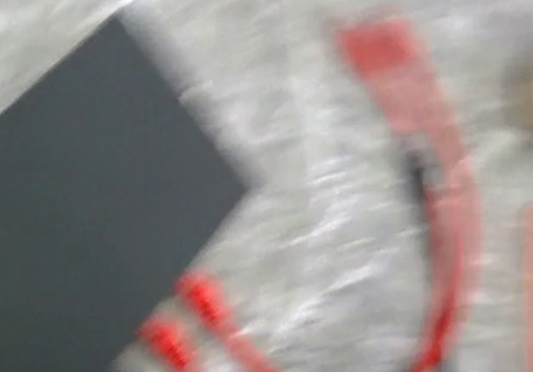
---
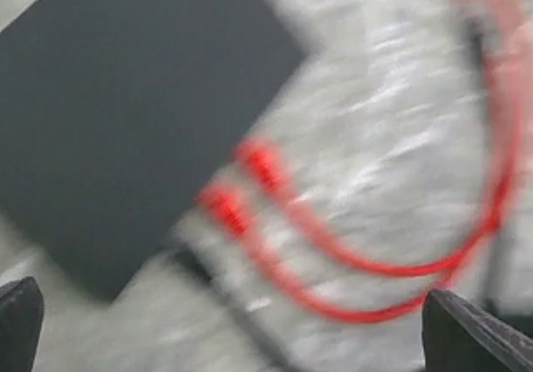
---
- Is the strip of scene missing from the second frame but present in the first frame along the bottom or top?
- top
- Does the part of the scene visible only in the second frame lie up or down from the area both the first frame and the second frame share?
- down
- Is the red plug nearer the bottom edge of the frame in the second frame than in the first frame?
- no
